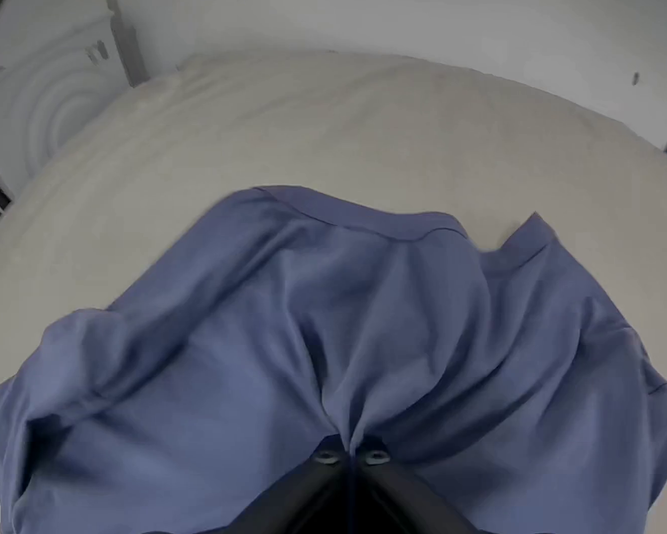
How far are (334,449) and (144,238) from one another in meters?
0.18

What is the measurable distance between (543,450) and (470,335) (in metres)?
0.07

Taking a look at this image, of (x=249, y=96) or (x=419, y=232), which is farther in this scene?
(x=249, y=96)

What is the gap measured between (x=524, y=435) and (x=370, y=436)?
0.229 ft

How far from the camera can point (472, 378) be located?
10.6cm

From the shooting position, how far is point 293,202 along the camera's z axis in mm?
170

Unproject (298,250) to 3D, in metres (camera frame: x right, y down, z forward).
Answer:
(-0.018, -0.009, 0.148)

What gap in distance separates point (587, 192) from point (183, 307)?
1.120 ft

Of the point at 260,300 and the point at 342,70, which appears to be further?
the point at 342,70

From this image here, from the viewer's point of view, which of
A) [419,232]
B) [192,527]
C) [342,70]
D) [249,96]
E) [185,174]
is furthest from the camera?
[342,70]

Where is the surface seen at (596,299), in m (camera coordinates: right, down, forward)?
(0.152, 0.012, 0.118)

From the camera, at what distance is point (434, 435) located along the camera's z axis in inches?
3.81

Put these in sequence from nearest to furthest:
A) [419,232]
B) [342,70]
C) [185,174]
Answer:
1. [419,232]
2. [185,174]
3. [342,70]

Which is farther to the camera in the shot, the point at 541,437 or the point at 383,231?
the point at 383,231

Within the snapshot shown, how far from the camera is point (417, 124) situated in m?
0.26

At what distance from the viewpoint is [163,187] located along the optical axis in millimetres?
215

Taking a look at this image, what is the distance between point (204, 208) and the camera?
0.19 m

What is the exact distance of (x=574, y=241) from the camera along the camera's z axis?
156 millimetres

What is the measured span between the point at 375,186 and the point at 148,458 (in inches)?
8.02

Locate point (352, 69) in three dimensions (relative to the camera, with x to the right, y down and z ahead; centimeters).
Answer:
(2.8, -35.0, 43.1)

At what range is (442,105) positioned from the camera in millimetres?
304

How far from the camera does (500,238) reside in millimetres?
156

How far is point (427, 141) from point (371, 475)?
0.25 m
